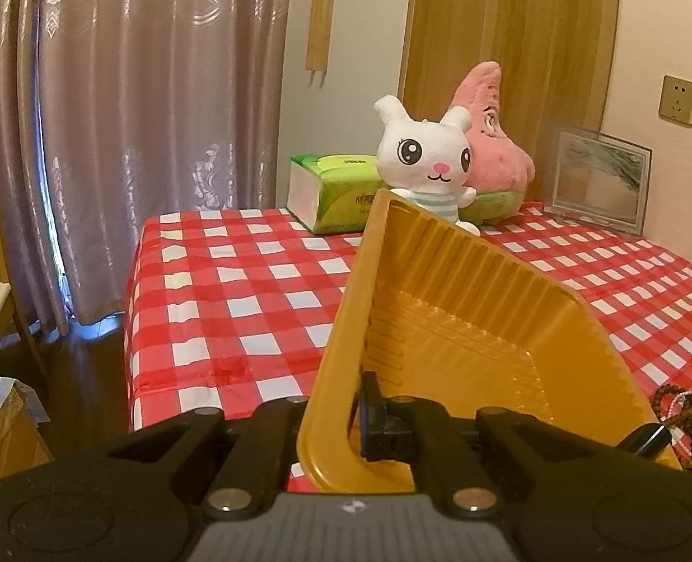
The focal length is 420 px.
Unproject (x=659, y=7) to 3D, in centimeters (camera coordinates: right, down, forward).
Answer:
(63.3, -55.7, 52.3)

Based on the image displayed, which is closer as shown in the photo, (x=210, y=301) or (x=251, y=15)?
(x=210, y=301)

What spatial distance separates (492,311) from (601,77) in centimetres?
71.1

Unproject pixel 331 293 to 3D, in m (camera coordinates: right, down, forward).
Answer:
(-0.014, 0.012, 0.397)

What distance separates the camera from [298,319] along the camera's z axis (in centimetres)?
35.3

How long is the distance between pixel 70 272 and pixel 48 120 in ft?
1.805

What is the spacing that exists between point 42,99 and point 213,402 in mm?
1299

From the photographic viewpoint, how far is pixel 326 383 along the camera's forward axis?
124 mm

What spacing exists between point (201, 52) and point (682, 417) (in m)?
1.428

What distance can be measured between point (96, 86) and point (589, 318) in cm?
140.1

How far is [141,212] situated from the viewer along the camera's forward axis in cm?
129.7

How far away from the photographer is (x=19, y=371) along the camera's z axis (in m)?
1.109

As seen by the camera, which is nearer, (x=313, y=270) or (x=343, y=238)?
(x=313, y=270)

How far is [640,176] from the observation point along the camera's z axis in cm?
62.7

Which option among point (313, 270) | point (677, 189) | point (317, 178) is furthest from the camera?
point (677, 189)

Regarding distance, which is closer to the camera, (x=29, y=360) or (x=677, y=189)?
(x=677, y=189)

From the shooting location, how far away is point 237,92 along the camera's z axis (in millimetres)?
1246

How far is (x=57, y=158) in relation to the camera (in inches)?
42.71

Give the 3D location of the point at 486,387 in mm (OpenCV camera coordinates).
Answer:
(97, 75, 273)

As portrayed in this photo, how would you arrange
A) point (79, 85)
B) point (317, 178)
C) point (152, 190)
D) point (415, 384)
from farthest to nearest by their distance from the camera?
point (152, 190), point (79, 85), point (317, 178), point (415, 384)

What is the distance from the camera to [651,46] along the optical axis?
0.575m

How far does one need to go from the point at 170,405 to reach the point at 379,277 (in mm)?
185

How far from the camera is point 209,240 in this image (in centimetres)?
46.9
